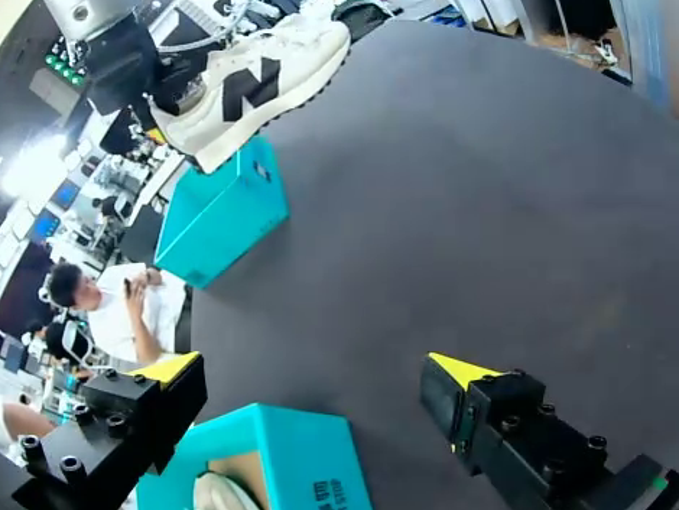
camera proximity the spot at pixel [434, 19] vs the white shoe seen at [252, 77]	The white shoe seen at [252, 77]
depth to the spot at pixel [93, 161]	183.9 inches
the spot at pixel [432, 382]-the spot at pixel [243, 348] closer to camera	The spot at pixel [432, 382]
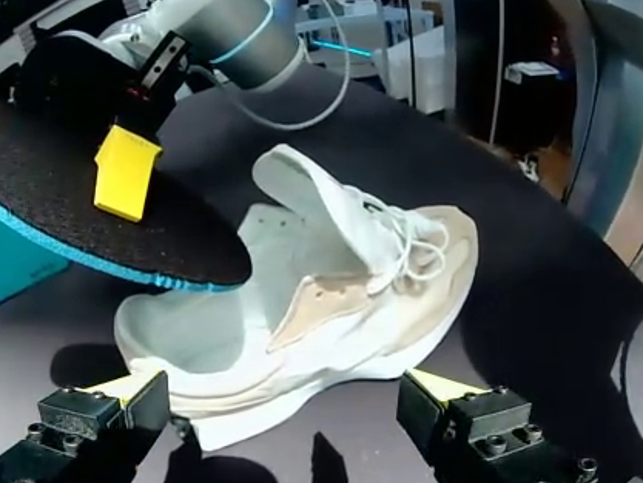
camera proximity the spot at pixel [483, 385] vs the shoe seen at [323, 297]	The shoe seen at [323, 297]
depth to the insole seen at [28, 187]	3.0 inches
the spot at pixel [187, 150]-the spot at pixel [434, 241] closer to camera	The spot at pixel [434, 241]
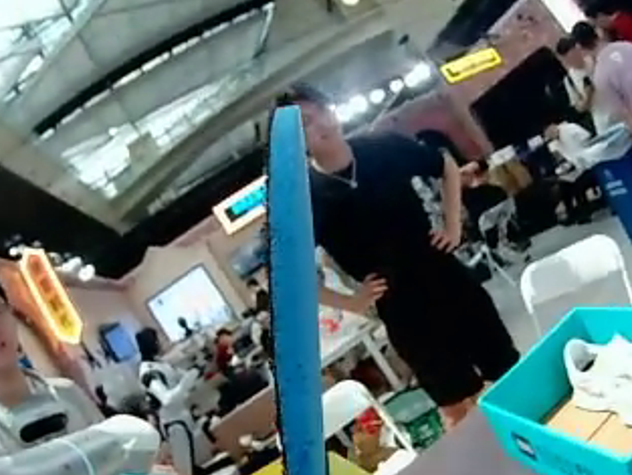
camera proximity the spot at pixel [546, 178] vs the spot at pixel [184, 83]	The spot at pixel [546, 178]
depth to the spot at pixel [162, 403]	104.2 inches
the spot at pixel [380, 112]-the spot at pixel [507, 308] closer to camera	The spot at pixel [507, 308]
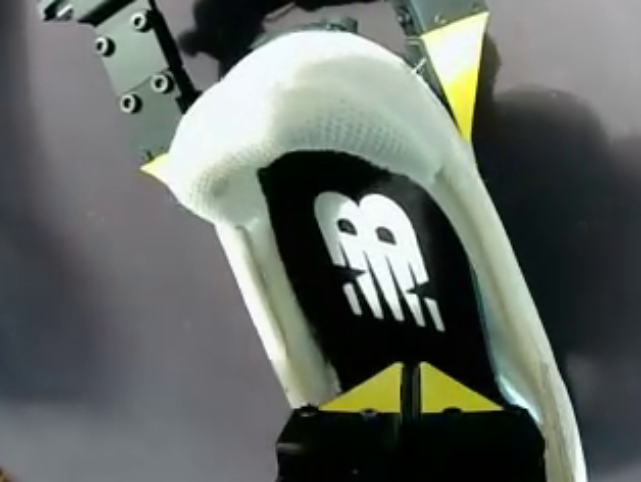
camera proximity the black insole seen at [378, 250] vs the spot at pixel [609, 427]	The black insole seen at [378, 250]
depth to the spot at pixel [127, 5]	4.1 inches
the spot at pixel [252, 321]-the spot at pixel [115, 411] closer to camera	The spot at pixel [252, 321]
